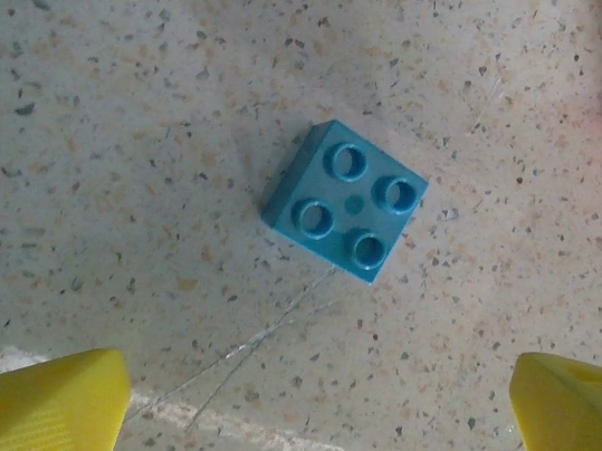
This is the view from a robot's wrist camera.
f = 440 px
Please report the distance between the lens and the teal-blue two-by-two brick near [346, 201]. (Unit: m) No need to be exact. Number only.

0.11

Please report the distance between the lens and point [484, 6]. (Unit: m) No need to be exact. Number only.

0.13

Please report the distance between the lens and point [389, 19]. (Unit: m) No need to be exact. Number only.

0.12

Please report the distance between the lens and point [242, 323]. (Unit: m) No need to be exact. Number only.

0.13

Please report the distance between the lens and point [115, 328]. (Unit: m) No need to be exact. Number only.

0.12

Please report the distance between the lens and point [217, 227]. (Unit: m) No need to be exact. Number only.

0.12

